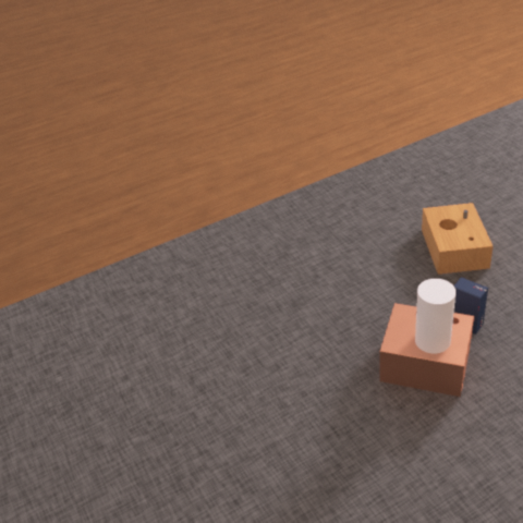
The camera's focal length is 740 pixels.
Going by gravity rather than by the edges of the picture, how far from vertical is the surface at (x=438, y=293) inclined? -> ~90°
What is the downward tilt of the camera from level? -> ~40°
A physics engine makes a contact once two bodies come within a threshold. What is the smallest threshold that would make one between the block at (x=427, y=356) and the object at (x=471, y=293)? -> ~0.7 inches
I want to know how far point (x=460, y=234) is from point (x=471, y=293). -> ~4.8 inches
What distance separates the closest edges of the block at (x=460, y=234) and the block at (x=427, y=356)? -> ~4.1 inches
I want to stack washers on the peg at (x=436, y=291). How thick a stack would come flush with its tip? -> ~2.5 inches
